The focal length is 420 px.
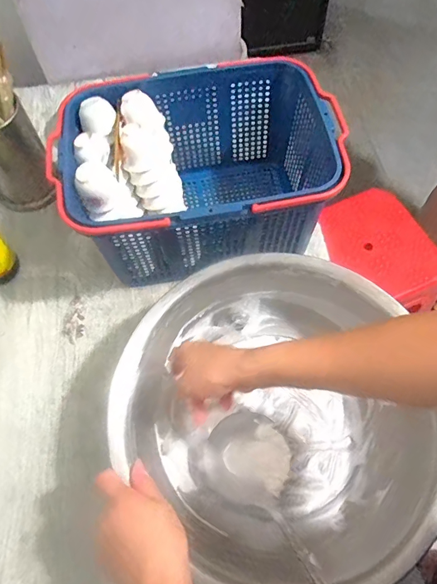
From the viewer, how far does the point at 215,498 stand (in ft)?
1.658

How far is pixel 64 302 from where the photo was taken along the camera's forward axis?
2.089 feet

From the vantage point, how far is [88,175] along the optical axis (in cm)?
51.0

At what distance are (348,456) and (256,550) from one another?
0.508ft

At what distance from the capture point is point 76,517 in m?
0.510

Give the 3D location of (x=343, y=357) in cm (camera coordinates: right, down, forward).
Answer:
(10.4, 5.4, 35.2)

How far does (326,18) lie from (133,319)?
2.138 m

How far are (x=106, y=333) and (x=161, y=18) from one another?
1.962 feet

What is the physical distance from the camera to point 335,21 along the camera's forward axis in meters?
2.087

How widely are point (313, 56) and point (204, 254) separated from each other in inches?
74.82

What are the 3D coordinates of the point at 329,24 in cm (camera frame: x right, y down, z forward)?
(55.1, -132.1, 209.9)

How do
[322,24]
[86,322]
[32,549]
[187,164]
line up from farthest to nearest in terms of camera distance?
[322,24]
[187,164]
[86,322]
[32,549]

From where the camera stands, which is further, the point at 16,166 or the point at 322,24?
the point at 322,24

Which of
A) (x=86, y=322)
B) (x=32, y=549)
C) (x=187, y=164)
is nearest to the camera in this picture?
(x=32, y=549)

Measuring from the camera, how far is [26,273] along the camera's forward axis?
65.8cm

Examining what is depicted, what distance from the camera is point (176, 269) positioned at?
0.614 metres

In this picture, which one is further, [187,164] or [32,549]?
[187,164]

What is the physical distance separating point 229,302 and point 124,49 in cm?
58.6

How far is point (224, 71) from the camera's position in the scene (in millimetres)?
590

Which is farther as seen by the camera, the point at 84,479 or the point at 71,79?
the point at 71,79

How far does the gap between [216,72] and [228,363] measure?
41.8cm

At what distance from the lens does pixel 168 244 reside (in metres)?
0.562

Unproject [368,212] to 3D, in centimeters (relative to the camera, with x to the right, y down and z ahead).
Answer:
(35.3, -18.5, 99.6)
